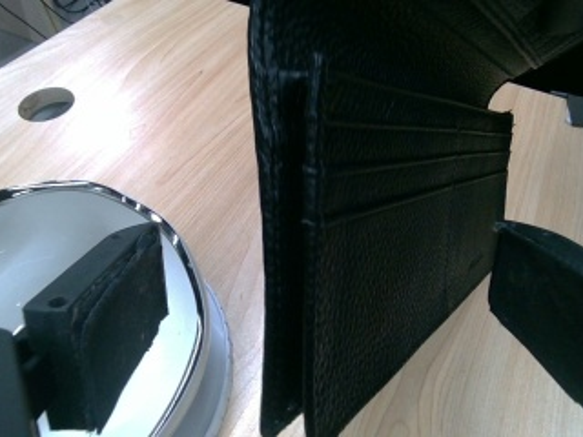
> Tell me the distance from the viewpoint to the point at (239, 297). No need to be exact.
About 0.26 m
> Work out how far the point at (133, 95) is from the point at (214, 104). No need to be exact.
About 0.08 m
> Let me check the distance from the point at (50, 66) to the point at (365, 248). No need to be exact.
About 0.43 m
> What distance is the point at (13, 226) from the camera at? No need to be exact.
About 0.17 m
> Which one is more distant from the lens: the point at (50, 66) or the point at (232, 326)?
The point at (50, 66)
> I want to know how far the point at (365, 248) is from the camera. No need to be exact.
About 0.09 m
